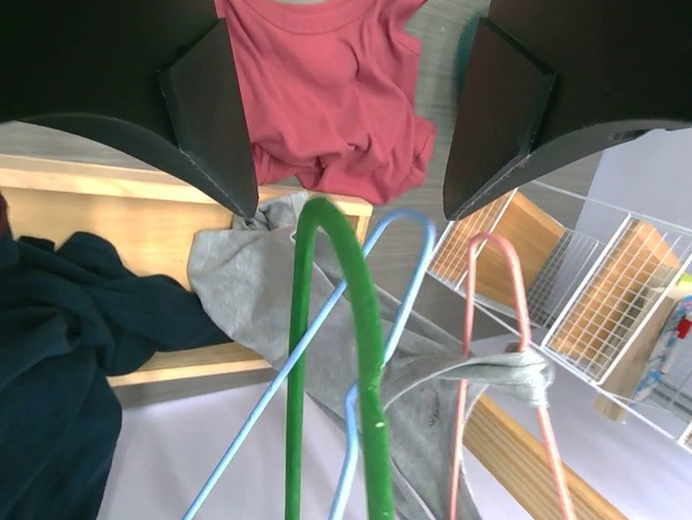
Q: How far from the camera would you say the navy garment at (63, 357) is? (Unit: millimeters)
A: Along the camera's viewing axis, the navy garment at (63, 357) is 339 mm out.
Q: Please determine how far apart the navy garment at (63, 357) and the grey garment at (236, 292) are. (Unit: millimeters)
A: The navy garment at (63, 357) and the grey garment at (236, 292) sit about 184 mm from each other.
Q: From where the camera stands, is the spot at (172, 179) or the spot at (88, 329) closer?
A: Between the spot at (172, 179) and the spot at (88, 329), the one more in the foreground is the spot at (88, 329).
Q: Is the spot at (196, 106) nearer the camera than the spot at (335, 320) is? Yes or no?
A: Yes
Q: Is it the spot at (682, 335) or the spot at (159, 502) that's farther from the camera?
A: Of the spot at (682, 335) and the spot at (159, 502), the more distant from the viewpoint is the spot at (682, 335).
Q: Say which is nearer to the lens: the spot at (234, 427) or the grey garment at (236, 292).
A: Weighing the spot at (234, 427) against the grey garment at (236, 292) for camera distance, the nearer is the grey garment at (236, 292).
